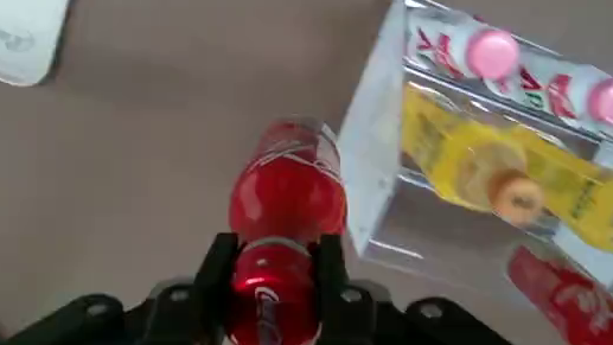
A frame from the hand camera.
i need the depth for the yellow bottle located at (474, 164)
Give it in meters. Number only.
0.304
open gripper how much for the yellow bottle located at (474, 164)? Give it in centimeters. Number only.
5.8
